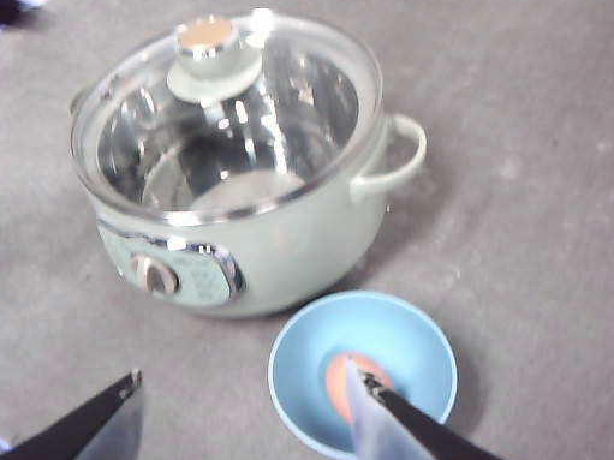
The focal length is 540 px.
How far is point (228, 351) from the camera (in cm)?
44.2
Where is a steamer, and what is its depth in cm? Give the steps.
Location: (252, 251)
Opposite edges: (107, 251), (380, 69)
Size in pixels = sqrt((380 - 107)^2 + (251 - 69)^2) = 328 px
True size: about 24.0 cm
Distance = focal length * true size / size in pixels = 540 * 24.0 / 328 = 39.5 cm
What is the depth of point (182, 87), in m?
0.378
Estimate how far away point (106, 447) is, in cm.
9.9
